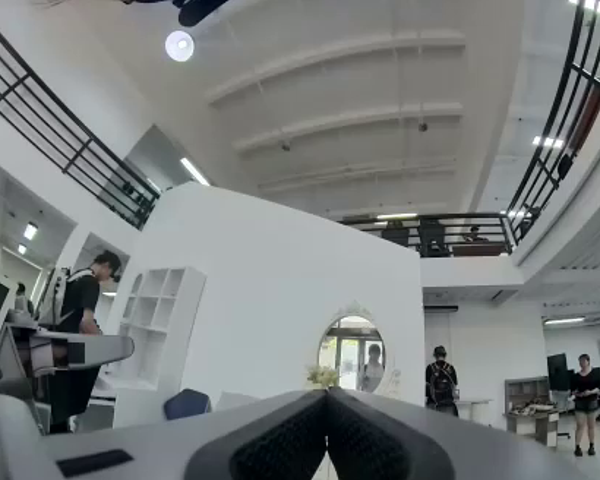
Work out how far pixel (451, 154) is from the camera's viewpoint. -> Estimated at 14.8 feet.
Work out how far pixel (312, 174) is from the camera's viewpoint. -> Estimated at 19.4 feet.
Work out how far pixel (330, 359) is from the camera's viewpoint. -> Estimated at 4.3 feet.
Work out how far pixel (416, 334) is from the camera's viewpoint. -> Estimated at 3.9 feet.
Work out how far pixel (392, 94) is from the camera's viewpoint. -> Estimated at 13.4 feet.
